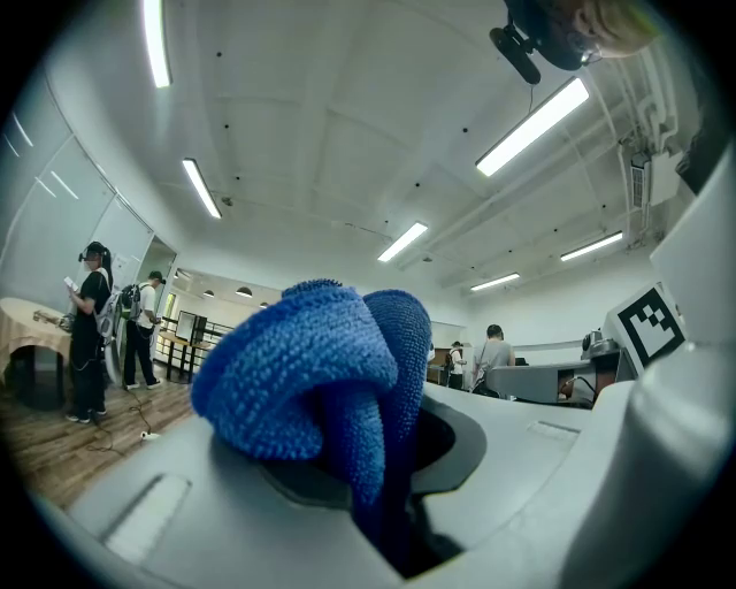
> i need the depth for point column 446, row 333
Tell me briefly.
Point column 446, row 333 sits 5.73 m from the camera.
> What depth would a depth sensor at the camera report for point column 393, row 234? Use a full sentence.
From the lens, point column 393, row 234 is about 3.51 m away.
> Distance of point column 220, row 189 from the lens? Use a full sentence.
From where the picture was taken, point column 220, row 189 is about 2.46 m away.
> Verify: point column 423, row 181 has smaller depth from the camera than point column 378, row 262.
Yes
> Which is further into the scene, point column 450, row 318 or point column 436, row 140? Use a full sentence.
Between point column 450, row 318 and point column 436, row 140, the greater distance from the camera belongs to point column 450, row 318.
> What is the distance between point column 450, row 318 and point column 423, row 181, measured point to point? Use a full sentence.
Measured point to point, point column 450, row 318 and point column 423, row 181 are 4.09 m apart.
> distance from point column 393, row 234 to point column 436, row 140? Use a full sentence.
The direct distance between point column 393, row 234 and point column 436, row 140 works out to 2.00 m.
